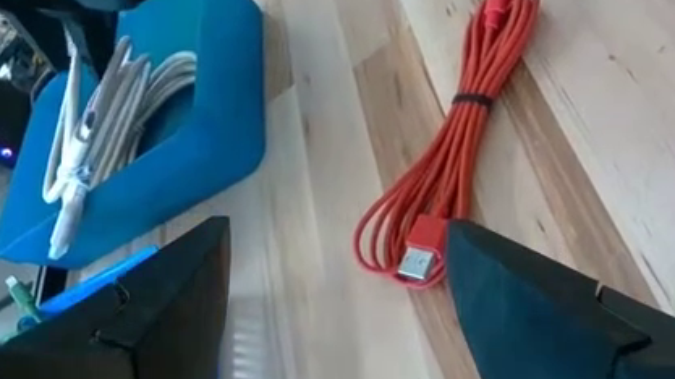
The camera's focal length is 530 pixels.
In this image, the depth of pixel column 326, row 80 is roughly 336 mm.
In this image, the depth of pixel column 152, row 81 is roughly 431 mm.
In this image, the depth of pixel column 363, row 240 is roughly 268 mm.
